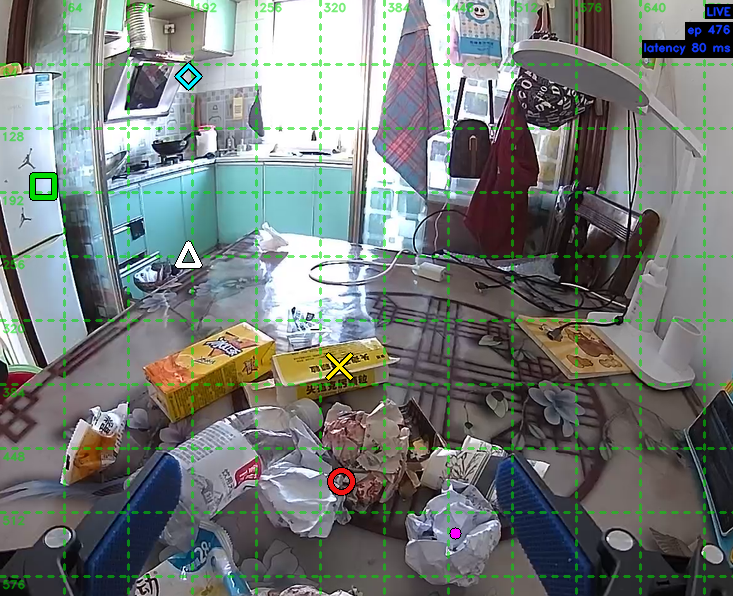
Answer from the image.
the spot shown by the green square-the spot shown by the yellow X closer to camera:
spot shown by the yellow X
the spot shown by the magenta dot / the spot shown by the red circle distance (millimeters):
87
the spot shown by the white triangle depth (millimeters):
2653
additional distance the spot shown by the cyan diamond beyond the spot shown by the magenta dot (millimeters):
2661
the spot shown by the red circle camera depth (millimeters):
245
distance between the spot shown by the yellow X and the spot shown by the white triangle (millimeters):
2663
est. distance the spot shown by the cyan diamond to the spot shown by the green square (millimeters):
2177
